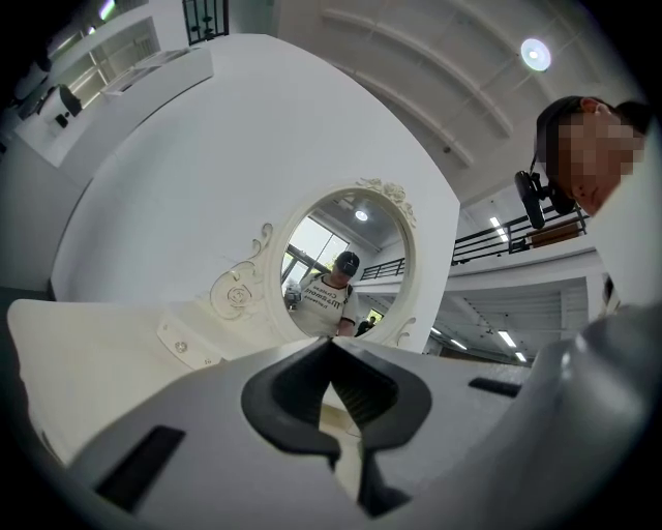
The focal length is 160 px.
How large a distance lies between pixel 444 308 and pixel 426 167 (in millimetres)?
3952

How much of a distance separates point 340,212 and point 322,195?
95 mm

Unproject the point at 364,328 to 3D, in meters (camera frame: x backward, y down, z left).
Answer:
(-0.506, 0.228, -0.119)

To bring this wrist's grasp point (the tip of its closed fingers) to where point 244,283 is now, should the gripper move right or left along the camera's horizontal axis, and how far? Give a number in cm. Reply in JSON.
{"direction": "left", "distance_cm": 24.9}

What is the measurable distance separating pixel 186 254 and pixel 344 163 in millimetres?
640

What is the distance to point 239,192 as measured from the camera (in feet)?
1.404

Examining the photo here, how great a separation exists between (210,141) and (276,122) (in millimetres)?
273

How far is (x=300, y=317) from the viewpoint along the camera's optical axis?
1.497ft

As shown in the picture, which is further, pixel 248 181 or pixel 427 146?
pixel 427 146

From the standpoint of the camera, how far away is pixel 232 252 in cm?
40.9

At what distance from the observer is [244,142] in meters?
0.448

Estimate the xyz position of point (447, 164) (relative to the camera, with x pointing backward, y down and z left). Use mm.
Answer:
(-3414, -2837, -3371)

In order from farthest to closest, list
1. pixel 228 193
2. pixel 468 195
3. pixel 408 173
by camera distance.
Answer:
pixel 468 195 > pixel 408 173 > pixel 228 193

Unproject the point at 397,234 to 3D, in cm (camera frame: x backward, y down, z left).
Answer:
(-61.9, -11.8, -28.4)

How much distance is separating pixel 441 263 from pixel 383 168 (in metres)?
0.520

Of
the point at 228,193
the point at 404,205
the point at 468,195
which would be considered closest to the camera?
the point at 228,193

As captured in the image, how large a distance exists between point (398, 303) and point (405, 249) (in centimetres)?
22.2

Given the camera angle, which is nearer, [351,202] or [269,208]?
[269,208]

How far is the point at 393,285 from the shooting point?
570 millimetres

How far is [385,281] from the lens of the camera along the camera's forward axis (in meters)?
0.573

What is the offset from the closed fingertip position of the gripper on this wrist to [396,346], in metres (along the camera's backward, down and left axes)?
(-0.384, 0.247, -0.230)

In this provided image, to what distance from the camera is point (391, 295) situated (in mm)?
558

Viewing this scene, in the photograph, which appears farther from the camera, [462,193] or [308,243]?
[462,193]

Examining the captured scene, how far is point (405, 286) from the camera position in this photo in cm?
55.7

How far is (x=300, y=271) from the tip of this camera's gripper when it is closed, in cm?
38.9

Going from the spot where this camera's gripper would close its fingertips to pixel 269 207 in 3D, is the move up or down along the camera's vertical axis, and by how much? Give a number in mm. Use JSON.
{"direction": "up", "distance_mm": 225}

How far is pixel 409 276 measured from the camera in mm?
565
